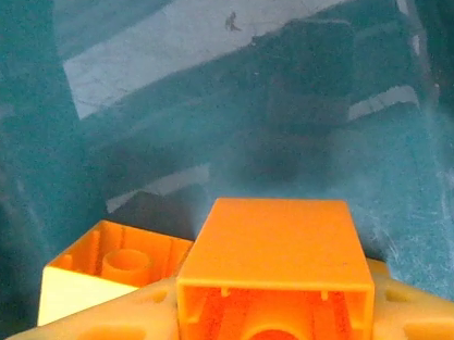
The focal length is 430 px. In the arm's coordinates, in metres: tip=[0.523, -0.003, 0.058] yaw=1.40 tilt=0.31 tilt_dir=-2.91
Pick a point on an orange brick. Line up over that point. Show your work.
Orange brick: pixel (273, 305)
Spot straight below the gripper: (276, 297)
Error right in the picture ≈ 0.002 m
Error up in the picture ≈ 0.007 m
Picture right, in the arm's axes = (cos(yaw), sin(yaw)) = (cos(1.40), sin(1.40)) = (0.170, 0.985)
Picture up, in the arm's axes = (-sin(yaw), cos(yaw)) = (-0.985, 0.170)
Move = error right × picture right + error up × picture up = 0.002 × (0.170, 0.985) + 0.007 × (-0.985, 0.170) = (-0.007, 0.003) m
New position = tip + move = (0.523, -0.003) + (-0.007, 0.003) = (0.516, 0.000) m
Length of the move = √((-0.007)² + 0.003²) = 0.008 m
Lined up already (within 0.02 m)? 0.008 < 0.02, so yes
